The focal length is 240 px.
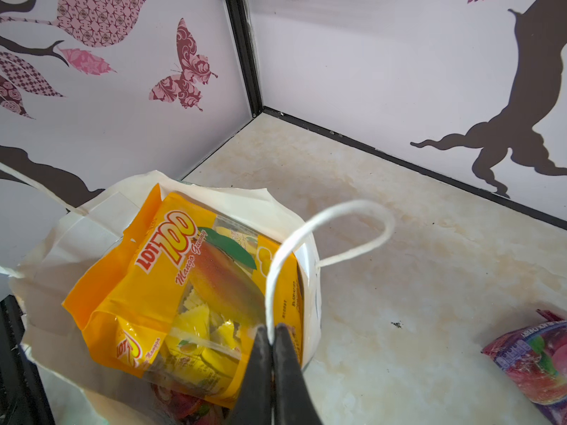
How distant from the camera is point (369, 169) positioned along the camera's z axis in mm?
537

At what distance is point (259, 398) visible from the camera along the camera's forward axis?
0.06 m

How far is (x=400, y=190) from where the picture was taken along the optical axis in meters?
0.50

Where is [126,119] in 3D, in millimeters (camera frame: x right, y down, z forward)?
(-341, -189, 492)

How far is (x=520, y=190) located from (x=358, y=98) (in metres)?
0.34

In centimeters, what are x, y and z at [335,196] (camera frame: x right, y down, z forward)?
(10.8, -3.4, 50.8)

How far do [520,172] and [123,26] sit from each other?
769 millimetres

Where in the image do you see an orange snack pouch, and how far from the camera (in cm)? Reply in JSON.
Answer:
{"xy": [177, 287], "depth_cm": 16.7}

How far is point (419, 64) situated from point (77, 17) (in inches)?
23.38

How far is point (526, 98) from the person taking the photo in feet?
1.25

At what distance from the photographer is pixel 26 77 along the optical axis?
352 mm

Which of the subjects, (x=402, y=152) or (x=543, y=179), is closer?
(x=543, y=179)

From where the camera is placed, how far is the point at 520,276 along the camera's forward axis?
38.5 cm

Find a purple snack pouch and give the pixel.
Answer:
(560, 367)

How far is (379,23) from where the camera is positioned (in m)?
0.43

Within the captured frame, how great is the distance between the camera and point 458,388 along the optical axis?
0.32m

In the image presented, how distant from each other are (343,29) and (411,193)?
0.34 meters

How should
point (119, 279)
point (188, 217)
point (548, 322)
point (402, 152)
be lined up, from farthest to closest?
point (402, 152) → point (548, 322) → point (188, 217) → point (119, 279)

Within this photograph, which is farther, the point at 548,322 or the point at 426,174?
the point at 426,174
